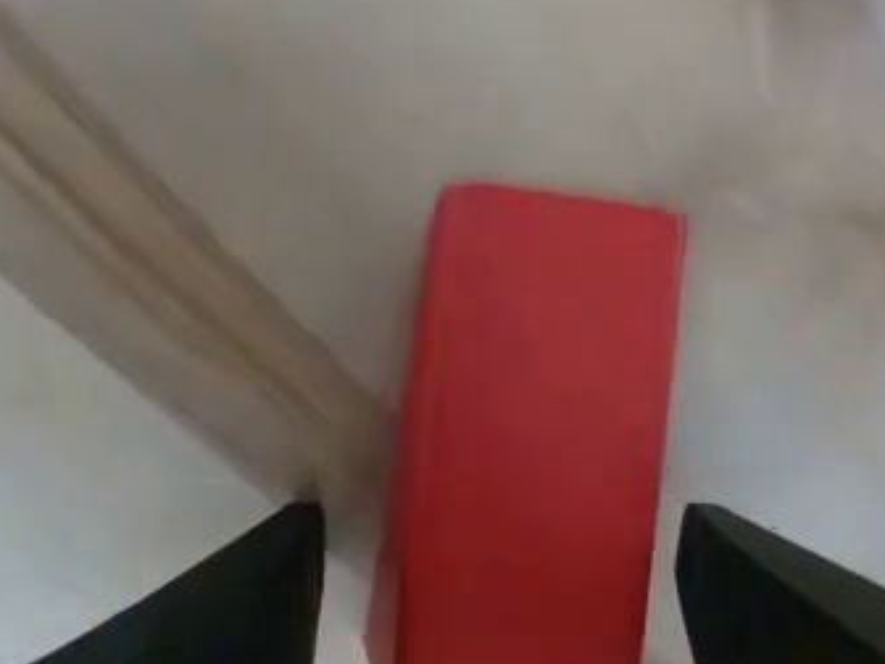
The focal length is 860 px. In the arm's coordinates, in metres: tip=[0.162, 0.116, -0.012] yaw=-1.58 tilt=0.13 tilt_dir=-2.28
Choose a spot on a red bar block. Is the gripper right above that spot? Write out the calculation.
Red bar block: at (525, 446)
Going straight down, the gripper lands at: (508, 543)
Gap right in the picture ~ 0.000 m
Gap up in the picture ~ 0.018 m
Picture right, in the arm's axes = (cos(yaw), sin(yaw)) = (cos(-1.58), sin(-1.58)) = (-0.009, -1.000)
Picture up, in the arm's axes = (-sin(yaw), cos(yaw)) = (1.000, -0.009)
Move = gap right * picture right + gap up * picture up = 0.000 * (-0.009, -1.000) + 0.018 * (1.000, -0.009) = (0.018, 0.000) m
Target = tip + move = (0.162, 0.116) + (0.018, 0.000) = (0.180, 0.116) m
Length of the move = sqrt(0.018**2 + 0.000**2) = 0.018 m
Lined up (within 0.02 m)? 0.018 < 0.02, so yes
